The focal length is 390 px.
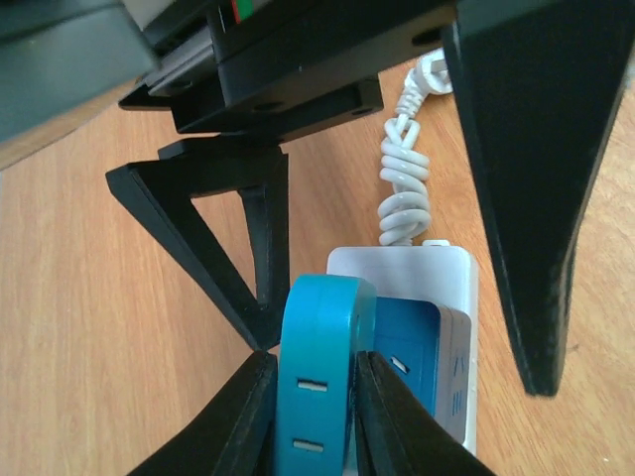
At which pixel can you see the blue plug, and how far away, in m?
[317, 327], 0.088 m

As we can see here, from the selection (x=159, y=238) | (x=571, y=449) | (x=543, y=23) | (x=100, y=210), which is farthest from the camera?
(x=100, y=210)

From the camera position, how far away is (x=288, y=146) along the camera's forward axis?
0.994 feet

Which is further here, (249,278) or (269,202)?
(249,278)

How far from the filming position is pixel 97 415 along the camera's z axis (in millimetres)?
338

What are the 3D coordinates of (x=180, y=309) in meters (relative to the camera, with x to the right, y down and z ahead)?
(-0.110, 0.061, 0.318)

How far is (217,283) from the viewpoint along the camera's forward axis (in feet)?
0.412

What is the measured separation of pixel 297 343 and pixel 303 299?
0.010 meters

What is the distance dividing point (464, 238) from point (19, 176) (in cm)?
60.0

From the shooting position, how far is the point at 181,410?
0.292 meters

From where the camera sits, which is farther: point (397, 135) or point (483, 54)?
point (397, 135)

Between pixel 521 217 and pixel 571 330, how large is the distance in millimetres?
160

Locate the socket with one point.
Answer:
[438, 268]

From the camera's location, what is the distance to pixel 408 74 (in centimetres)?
24.7

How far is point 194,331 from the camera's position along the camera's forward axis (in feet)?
0.997

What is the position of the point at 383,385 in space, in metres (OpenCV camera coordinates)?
(0.013, 0.028, 0.072)

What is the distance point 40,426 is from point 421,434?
1.491ft

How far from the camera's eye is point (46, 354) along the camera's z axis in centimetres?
40.0

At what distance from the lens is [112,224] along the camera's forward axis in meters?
0.397
